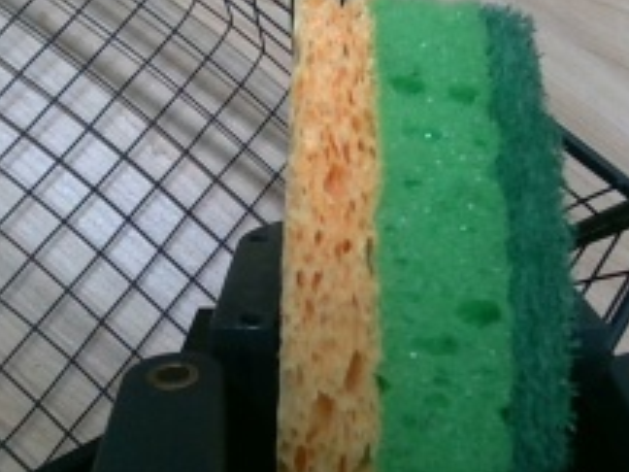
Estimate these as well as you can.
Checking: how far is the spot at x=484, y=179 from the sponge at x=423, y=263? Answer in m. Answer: About 0.011 m.
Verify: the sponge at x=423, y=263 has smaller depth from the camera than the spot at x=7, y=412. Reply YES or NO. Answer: YES.
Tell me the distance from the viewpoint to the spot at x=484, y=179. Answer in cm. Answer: About 6.5 cm.
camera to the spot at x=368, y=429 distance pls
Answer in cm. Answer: About 6.1 cm.
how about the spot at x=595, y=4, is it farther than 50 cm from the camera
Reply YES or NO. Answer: NO.
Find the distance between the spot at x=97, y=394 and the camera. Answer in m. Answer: About 0.168 m.
